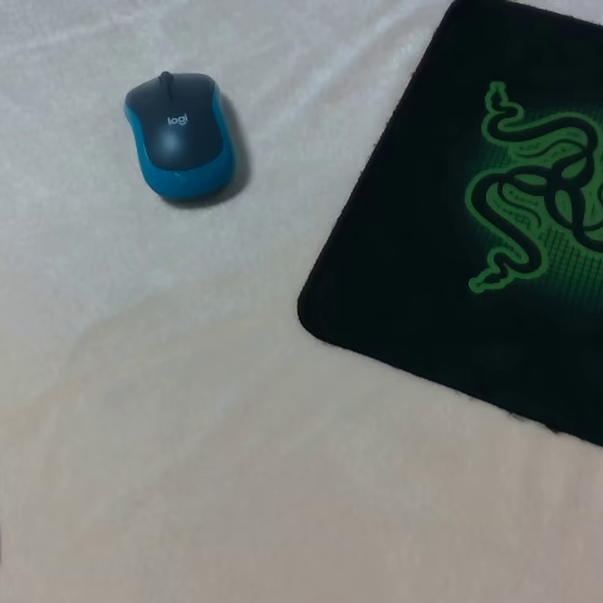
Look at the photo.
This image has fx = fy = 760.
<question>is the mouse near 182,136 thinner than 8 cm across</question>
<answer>Yes.</answer>
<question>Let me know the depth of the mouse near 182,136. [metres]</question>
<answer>Around 0.413 m.</answer>
